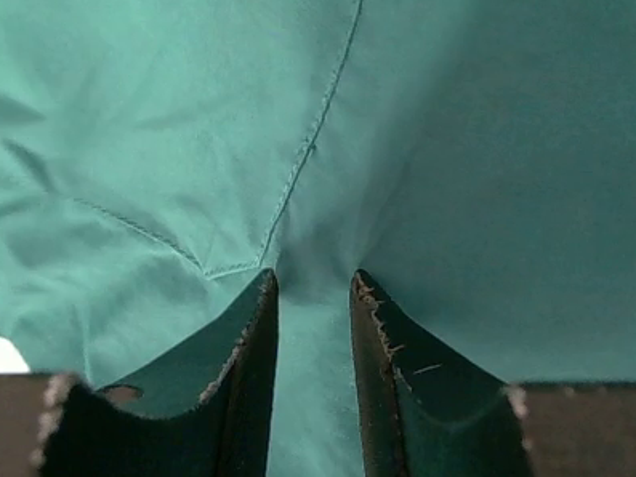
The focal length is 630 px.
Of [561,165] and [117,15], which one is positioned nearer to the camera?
[561,165]

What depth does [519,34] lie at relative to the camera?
11.2cm

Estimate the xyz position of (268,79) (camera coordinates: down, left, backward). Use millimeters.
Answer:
(-37, 12, -142)

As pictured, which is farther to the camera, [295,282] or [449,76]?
[295,282]

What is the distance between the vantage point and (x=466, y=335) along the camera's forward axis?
5.44 inches

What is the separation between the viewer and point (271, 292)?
13.7cm

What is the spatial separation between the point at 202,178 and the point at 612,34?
102 millimetres

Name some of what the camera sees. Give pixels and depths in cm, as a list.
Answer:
- teal fabric (314, 346): 16.3 cm

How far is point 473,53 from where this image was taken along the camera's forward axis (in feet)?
0.382

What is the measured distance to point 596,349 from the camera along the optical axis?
12.8cm

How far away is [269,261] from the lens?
0.159 metres

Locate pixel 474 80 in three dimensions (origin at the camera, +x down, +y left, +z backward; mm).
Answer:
(-31, -30, -118)

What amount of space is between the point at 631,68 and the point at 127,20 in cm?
11.8

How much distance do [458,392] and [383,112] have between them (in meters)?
0.070

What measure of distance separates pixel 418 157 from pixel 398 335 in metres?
0.042

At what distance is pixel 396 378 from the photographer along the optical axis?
0.087 m

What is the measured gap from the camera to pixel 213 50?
0.145m
